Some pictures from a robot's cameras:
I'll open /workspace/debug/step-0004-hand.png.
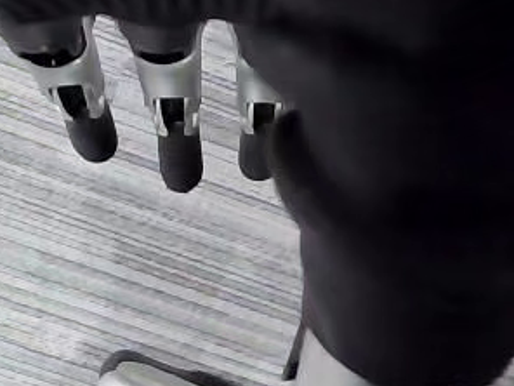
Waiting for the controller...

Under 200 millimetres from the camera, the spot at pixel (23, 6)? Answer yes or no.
yes
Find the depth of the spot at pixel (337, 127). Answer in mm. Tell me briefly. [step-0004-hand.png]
73 millimetres.
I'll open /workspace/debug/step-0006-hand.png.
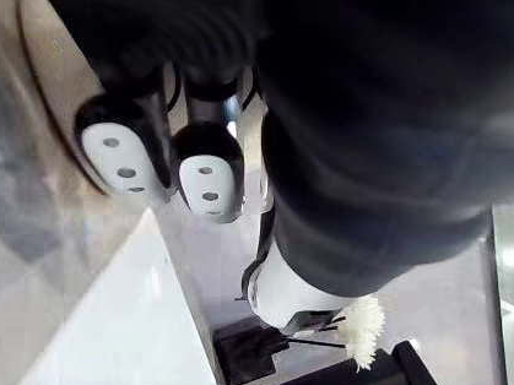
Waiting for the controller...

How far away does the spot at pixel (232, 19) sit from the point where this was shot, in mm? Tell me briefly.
72 millimetres from the camera.
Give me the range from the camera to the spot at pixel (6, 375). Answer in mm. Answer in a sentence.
It's about 72 millimetres away.
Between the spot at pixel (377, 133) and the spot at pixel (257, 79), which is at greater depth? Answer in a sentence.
The spot at pixel (257, 79) lies farther out.
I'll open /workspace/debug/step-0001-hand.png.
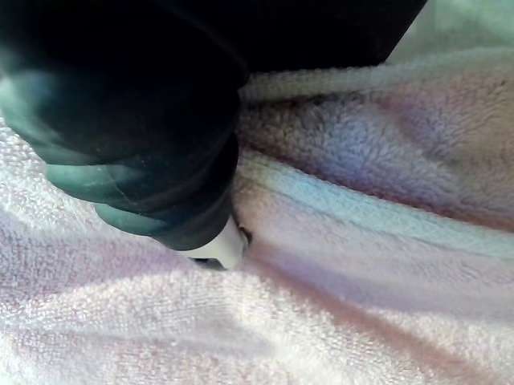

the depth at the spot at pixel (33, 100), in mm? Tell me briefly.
Roughly 42 millimetres.
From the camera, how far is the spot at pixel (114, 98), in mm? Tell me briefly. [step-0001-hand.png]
Around 46 millimetres.
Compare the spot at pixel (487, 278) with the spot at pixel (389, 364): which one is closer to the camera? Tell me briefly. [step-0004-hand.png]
The spot at pixel (487, 278).
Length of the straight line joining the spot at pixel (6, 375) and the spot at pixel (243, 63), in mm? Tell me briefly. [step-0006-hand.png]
Somewhere around 79 millimetres.
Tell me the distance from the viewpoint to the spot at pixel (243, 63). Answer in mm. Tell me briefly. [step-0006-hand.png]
Around 84 millimetres.
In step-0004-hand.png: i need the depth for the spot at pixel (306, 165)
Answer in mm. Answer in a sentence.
It's 82 millimetres away.
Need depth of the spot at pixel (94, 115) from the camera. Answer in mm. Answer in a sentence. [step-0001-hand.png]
Its depth is about 46 millimetres.
